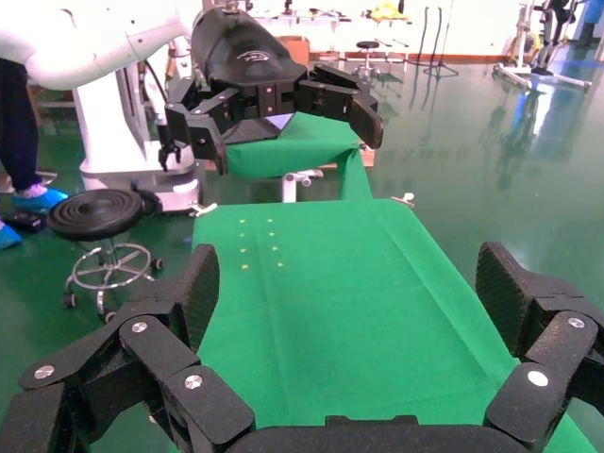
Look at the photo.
Question: For the surface at <457, 290> and the surface at <290, 348>, which is farther from the camera?
Answer: the surface at <457, 290>

Question: How far would I have to move to get from the surface at <234, 355> to the surface at <100, 161> in a straight line? Round it. Say it as you would aloud.
Answer: one hundred sixty-four centimetres

Question: How far is the surface at <100, 161> from where the picture was taken? Round it. Say it as you would aloud.
Answer: two hundred one centimetres

Question: Can you tell me whether the surface at <239, 273> or the surface at <29, 358> is closer to the camera?
Answer: the surface at <239, 273>

Question: Is the surface at <234, 355> or is the surface at <400, 260> the farther one from the camera?
Answer: the surface at <400, 260>

Question: I need the actual distance from the surface at <457, 290> to the surface at <290, 348>, not the on-screen one. Round it. Say it as you would aloud.
Answer: thirty-six centimetres

